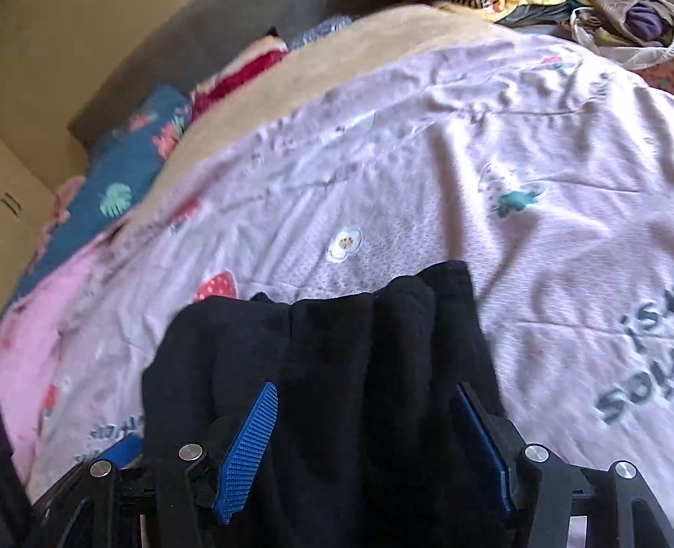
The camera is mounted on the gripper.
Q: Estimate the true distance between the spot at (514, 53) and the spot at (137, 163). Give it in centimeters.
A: 107.6 cm
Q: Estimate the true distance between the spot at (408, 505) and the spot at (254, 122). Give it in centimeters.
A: 78.2 cm
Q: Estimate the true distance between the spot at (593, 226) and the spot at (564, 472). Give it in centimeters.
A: 17.1 cm
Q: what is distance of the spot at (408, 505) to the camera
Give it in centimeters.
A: 10.9 cm
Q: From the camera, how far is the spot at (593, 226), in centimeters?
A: 16.0 cm
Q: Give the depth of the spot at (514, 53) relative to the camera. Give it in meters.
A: 0.336 m
